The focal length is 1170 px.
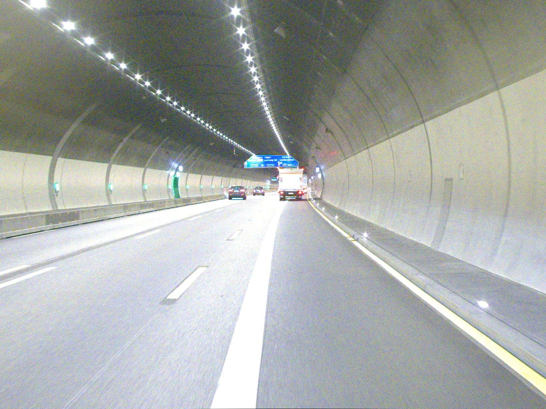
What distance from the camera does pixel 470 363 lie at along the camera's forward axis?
10152 millimetres

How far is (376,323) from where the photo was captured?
512 inches

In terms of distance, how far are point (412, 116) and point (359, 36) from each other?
2777mm

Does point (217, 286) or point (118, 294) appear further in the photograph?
point (217, 286)

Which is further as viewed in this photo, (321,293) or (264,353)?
(321,293)

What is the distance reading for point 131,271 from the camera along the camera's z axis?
20.0 m

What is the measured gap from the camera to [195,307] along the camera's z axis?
1463 cm

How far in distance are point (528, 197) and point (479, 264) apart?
3092 millimetres

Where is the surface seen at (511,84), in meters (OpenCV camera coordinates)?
(3.81, -1.90, 18.59)

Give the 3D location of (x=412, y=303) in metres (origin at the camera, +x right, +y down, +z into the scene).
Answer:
(1.82, 1.29, 15.29)

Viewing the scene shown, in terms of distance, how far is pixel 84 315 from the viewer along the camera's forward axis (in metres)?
13.4

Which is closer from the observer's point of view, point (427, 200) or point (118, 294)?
point (118, 294)

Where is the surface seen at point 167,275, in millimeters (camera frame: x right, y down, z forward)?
(-1720, 1155, 19123)

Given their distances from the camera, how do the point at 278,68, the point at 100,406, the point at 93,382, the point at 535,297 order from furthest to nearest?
the point at 278,68
the point at 535,297
the point at 93,382
the point at 100,406

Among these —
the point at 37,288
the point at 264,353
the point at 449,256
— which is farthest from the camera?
the point at 449,256

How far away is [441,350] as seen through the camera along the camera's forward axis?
1096cm

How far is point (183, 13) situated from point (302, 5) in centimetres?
1301

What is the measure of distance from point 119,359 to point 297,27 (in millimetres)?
29836

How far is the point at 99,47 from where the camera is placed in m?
49.3

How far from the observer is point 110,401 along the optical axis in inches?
320

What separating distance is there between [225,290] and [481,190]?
780 cm

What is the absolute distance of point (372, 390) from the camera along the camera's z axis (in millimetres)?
8716

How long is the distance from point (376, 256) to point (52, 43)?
23933mm
